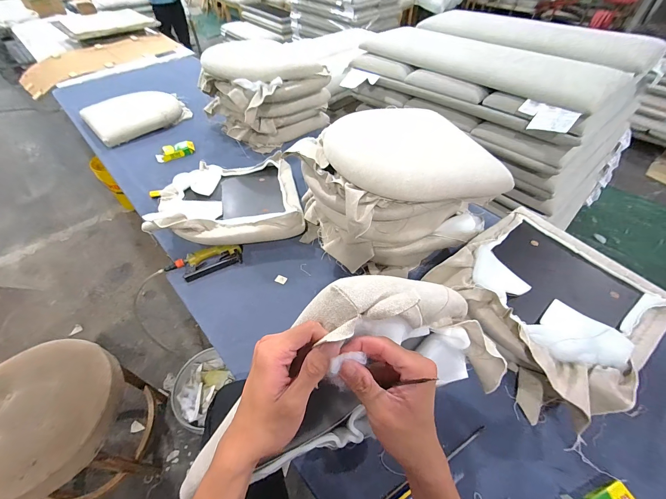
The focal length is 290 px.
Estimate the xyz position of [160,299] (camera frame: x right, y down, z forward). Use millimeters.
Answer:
(-1033, 297, 1758)

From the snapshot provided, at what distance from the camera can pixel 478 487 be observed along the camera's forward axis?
605 mm

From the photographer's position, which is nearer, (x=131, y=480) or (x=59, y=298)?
(x=131, y=480)

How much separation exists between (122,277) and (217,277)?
1370 mm

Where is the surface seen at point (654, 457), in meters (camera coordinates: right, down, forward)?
(0.703, 0.454, 0.642)

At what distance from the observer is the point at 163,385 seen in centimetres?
144.8

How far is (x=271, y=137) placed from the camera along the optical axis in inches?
57.05

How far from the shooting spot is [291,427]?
0.245 metres

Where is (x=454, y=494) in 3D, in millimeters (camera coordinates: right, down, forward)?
(110, 221, 265)

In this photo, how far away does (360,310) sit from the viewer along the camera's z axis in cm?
27.4

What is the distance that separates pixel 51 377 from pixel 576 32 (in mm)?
2672

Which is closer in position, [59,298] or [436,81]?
[436,81]

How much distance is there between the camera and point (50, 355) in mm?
990

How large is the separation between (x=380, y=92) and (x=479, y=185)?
3.712 feet

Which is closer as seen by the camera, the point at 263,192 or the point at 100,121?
the point at 263,192

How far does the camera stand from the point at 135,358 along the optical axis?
1.498 metres

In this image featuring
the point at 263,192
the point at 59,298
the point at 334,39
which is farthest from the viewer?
the point at 334,39

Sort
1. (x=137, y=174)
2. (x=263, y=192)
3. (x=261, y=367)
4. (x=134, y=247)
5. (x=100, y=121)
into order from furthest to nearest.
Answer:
(x=134, y=247)
(x=100, y=121)
(x=137, y=174)
(x=263, y=192)
(x=261, y=367)

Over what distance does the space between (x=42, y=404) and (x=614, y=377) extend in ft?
4.958

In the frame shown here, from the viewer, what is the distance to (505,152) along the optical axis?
52.22 inches

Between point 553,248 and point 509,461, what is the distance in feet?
1.937

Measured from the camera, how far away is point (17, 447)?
2.680ft

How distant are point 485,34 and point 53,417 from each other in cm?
258.5
